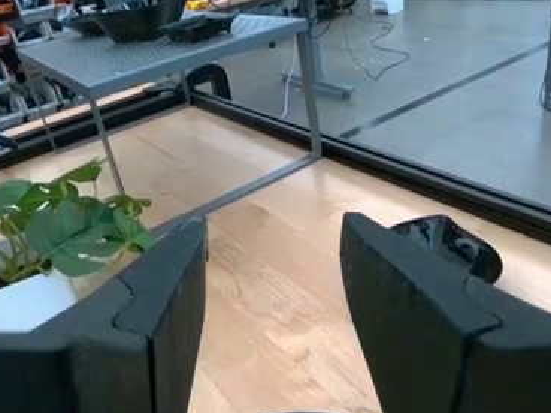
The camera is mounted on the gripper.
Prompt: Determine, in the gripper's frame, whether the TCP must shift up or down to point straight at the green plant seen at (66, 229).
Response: down

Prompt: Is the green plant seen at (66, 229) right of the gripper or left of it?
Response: left

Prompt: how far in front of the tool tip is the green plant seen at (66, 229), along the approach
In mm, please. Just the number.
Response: 168

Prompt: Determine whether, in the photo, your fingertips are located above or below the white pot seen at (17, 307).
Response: above

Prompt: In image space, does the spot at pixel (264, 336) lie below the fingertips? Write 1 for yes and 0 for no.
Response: 1

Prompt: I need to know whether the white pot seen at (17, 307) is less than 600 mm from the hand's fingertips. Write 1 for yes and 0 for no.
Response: 1

